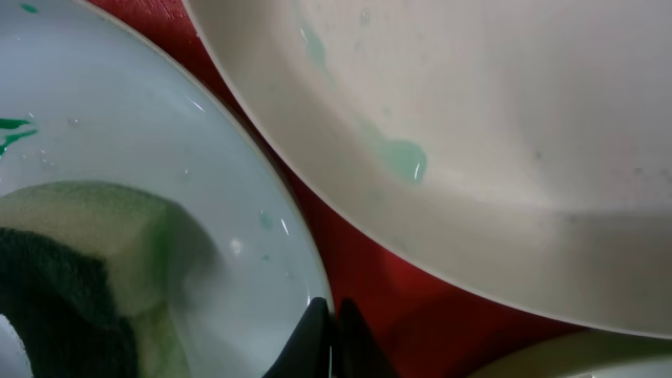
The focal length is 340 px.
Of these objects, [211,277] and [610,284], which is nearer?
[610,284]

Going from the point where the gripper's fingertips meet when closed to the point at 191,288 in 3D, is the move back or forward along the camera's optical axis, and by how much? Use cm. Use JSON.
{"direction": "forward", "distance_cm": 2.0}

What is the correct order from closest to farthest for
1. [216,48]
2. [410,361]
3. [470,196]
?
[216,48]
[470,196]
[410,361]

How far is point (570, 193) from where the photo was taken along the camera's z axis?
0.275 feet

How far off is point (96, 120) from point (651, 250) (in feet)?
0.50

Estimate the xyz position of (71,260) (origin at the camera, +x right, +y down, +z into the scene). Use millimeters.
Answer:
(-71, 20, 92)

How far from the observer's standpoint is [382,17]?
79mm

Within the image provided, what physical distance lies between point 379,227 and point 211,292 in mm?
69

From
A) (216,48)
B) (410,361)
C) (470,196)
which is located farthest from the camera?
(410,361)

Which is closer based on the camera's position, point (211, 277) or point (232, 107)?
point (232, 107)

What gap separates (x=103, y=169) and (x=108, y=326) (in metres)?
0.05

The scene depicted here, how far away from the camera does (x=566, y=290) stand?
77 millimetres

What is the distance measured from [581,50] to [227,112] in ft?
0.28

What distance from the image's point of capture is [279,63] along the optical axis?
0.08 meters

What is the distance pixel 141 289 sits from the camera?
10.5 cm

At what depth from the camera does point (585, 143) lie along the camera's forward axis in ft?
0.26

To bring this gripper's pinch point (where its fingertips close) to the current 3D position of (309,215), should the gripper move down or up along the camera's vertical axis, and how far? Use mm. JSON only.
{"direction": "up", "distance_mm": 27}

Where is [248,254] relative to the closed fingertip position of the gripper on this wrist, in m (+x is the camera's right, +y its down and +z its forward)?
(-0.026, -0.014, 0.011)

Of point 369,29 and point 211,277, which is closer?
point 369,29

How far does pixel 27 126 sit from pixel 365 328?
0.12 metres

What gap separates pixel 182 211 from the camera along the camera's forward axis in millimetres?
106

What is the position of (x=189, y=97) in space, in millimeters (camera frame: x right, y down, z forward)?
(-39, -25, 92)

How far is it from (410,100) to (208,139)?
0.183ft

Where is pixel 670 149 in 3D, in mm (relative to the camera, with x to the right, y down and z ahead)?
(76, -9, 76)

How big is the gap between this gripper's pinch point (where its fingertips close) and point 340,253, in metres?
0.02

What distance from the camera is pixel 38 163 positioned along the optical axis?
112 mm

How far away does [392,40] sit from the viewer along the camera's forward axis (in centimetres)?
8.0
